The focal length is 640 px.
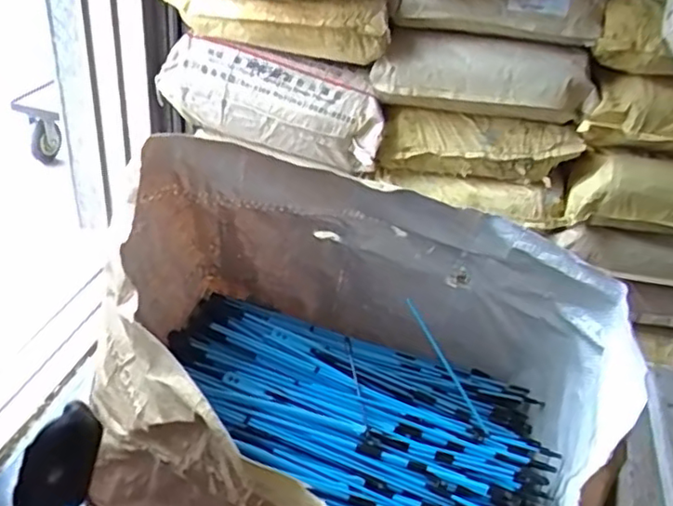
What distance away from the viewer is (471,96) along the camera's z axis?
118.7 centimetres

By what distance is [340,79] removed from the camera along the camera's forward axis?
123.3 cm

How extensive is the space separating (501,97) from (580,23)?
18.1cm

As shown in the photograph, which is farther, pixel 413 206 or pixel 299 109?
pixel 299 109

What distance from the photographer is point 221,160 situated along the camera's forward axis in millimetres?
584

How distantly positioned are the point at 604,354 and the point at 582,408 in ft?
0.16

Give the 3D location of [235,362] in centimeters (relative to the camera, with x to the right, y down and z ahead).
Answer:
(-8.8, 9.5, 55.6)

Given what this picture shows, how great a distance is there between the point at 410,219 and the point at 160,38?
87.9 centimetres

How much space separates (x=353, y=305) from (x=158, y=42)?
33.02 inches

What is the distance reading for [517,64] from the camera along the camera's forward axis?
3.898 feet

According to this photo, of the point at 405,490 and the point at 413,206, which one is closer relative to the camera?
the point at 405,490

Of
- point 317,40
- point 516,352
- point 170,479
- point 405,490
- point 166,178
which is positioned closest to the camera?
point 170,479

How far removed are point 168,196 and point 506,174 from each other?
856 mm

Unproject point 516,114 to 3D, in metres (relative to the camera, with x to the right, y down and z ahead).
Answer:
(0.341, -0.262, 1.215)

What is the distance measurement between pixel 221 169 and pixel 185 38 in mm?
773

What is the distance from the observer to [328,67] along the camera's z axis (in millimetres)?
1224

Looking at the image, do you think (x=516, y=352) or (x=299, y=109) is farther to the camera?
(x=299, y=109)

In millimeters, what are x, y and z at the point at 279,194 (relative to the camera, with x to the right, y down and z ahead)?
(-54, -54, 601)

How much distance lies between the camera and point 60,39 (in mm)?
1319

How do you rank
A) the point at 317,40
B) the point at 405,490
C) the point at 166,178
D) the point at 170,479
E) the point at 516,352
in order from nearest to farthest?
the point at 170,479 < the point at 405,490 < the point at 166,178 < the point at 516,352 < the point at 317,40

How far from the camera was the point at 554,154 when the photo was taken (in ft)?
4.02

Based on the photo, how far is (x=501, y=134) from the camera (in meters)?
1.26

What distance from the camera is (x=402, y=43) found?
1.29m
